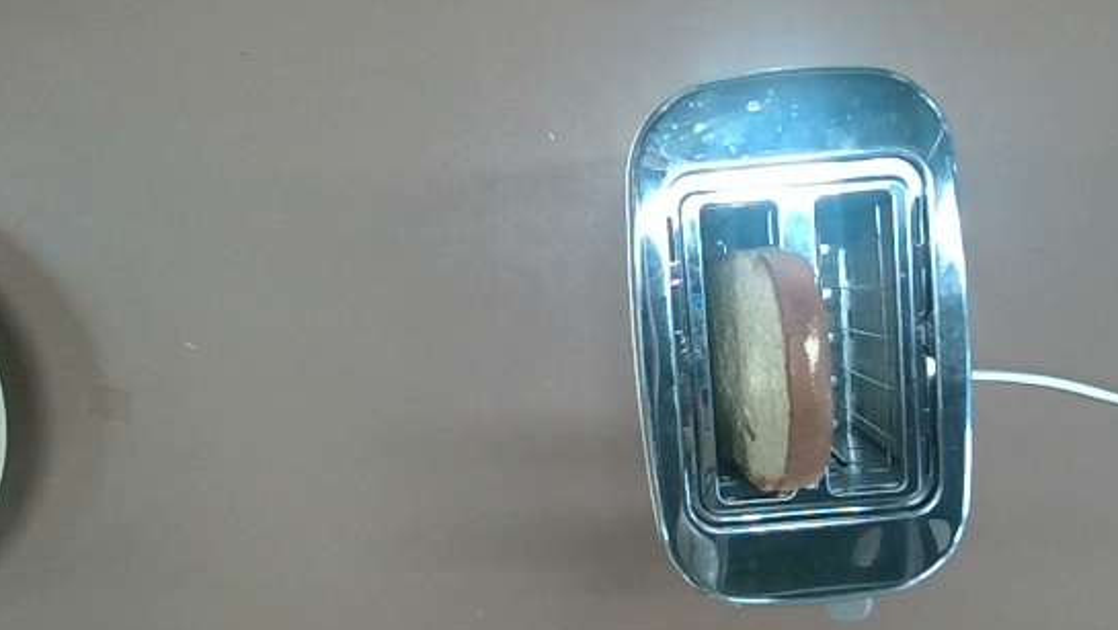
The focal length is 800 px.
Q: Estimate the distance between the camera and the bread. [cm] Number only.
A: 32.9
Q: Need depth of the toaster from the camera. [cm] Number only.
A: 35.3
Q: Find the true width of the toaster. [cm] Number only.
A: 15.5
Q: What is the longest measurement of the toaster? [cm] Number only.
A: 24.7
